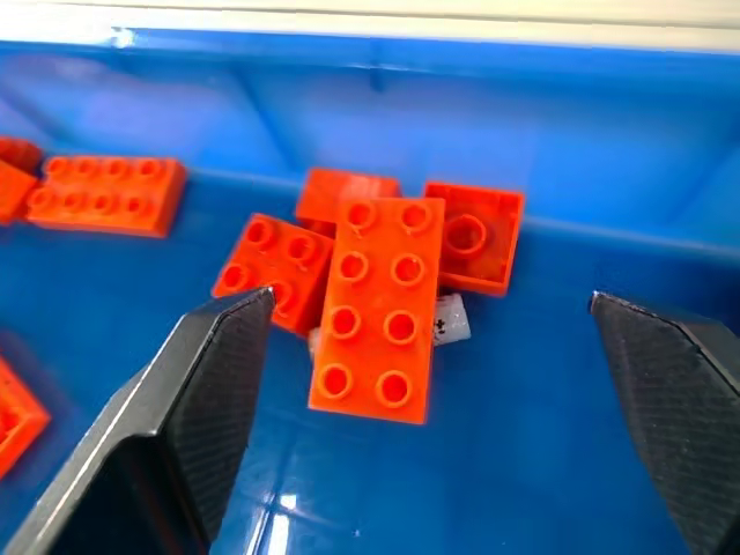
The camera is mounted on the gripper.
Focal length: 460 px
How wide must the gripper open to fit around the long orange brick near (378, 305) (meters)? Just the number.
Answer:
0.029
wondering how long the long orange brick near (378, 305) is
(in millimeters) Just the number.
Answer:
59
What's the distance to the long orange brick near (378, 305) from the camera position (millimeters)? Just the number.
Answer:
118
